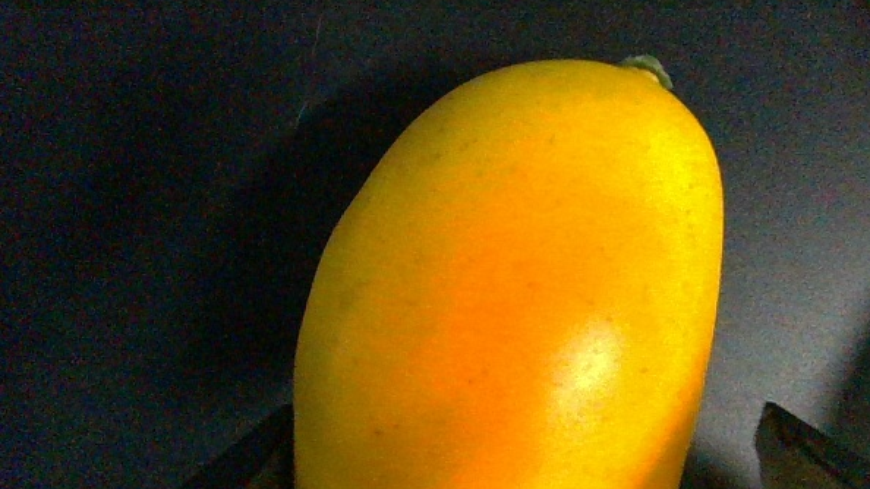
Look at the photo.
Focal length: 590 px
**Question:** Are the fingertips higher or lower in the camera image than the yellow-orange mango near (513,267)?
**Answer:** Lower.

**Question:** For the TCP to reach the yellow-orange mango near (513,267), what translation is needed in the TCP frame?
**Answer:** Left by 0.003 m; up by 0.039 m; back by 0.017 m.

